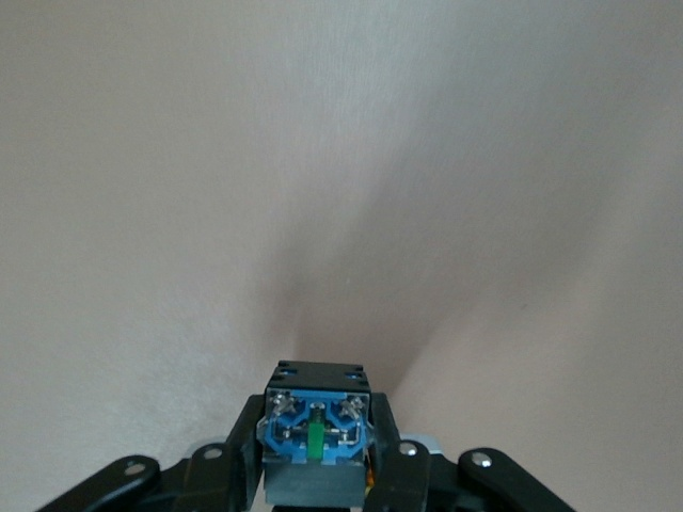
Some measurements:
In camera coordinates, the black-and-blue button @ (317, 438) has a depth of 4.9 inches.
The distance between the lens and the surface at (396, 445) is 4.6 inches.
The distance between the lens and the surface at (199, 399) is 7.2 inches.
